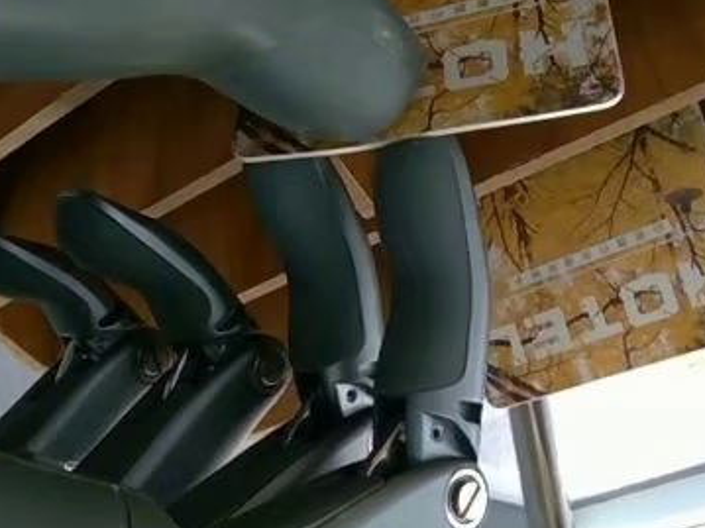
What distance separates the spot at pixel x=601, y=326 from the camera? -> Approx. 0.150 m
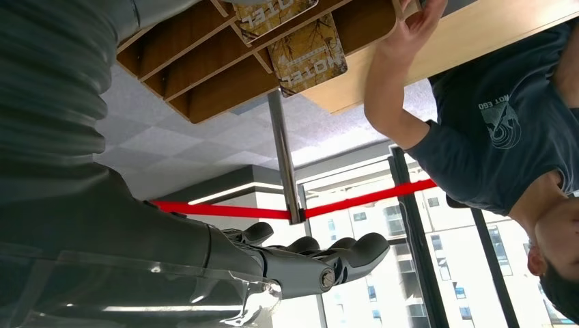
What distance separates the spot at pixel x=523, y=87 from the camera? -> Approx. 0.613 m
